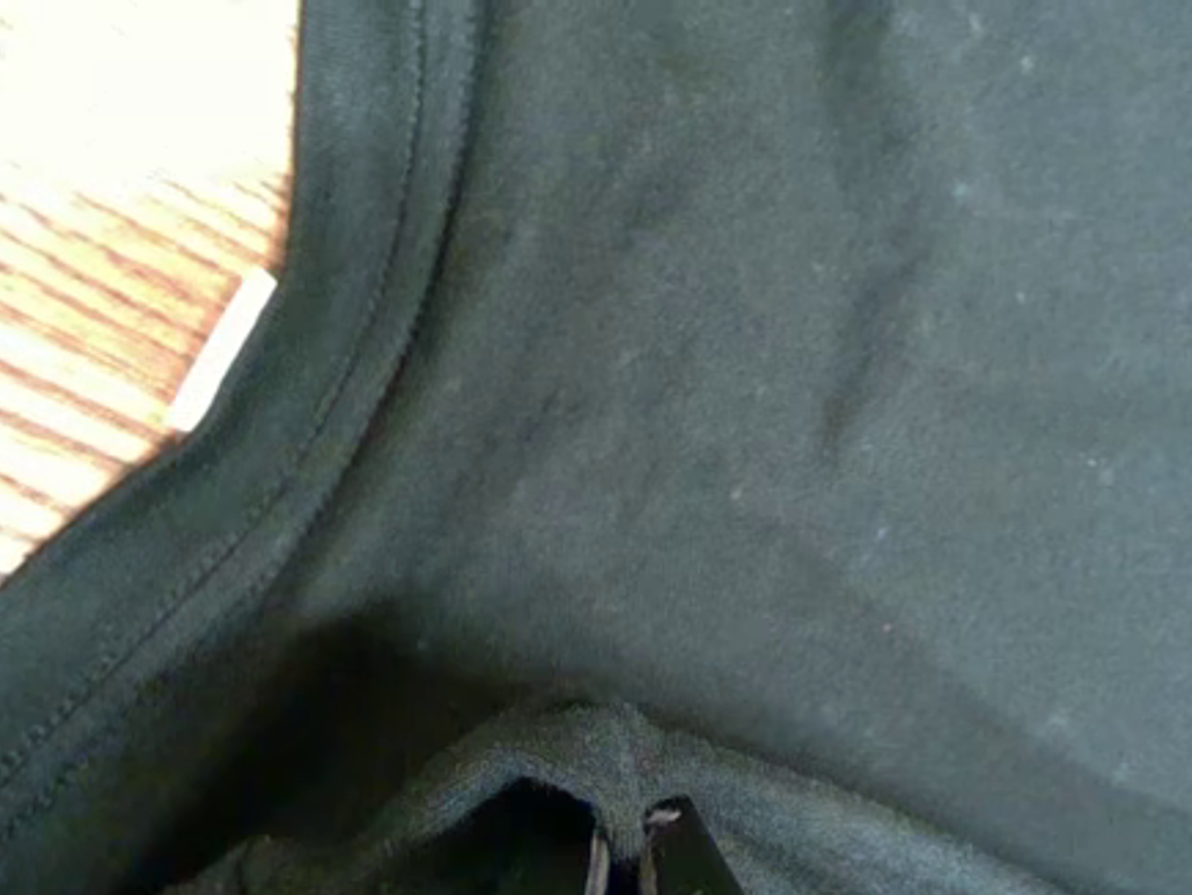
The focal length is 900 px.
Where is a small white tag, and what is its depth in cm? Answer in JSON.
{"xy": [226, 350], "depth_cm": 13.8}
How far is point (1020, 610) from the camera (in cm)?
17.4
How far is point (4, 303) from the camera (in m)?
0.131
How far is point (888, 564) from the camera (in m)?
0.166
